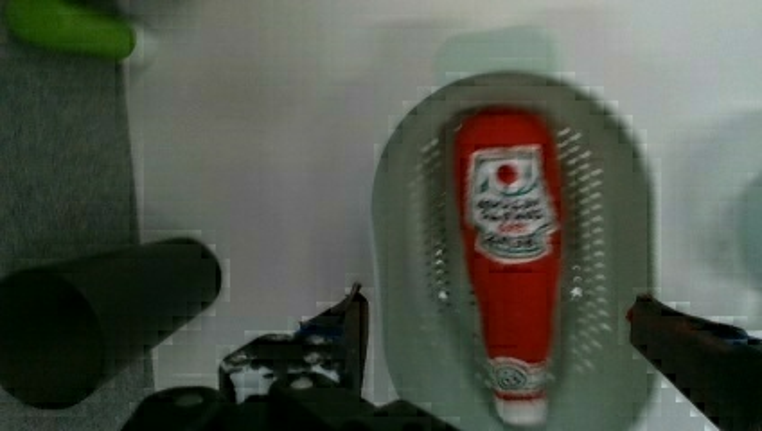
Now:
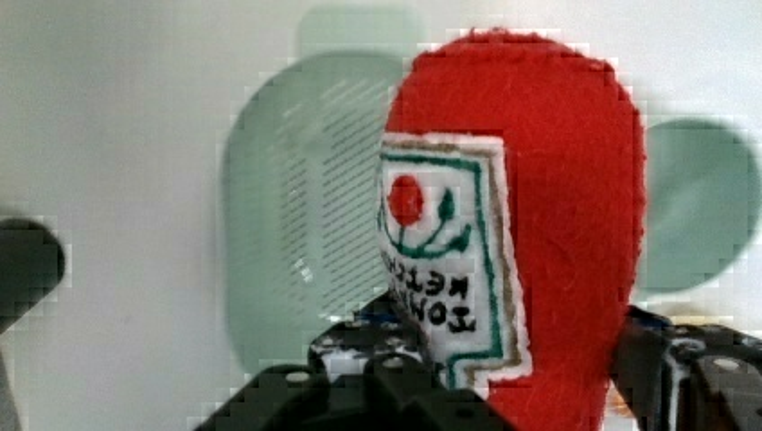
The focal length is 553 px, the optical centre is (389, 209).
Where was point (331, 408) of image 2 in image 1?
on the gripper
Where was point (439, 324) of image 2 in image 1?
moved
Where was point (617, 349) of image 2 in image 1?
on the gripper
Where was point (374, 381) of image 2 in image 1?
on the gripper
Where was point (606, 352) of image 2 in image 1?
moved
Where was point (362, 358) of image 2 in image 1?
on the gripper
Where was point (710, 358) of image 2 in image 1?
on the gripper
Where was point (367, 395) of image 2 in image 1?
on the gripper
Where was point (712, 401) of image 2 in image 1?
on the gripper
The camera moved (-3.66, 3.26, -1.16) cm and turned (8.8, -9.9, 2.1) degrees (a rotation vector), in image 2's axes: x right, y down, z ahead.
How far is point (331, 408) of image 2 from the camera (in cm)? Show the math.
In image 1: it moves with the camera, so can't triangulate
Depth ≈ 10.2 cm
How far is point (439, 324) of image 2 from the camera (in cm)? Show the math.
In image 1: it moved, so can't triangulate
Depth ≈ 13.7 cm
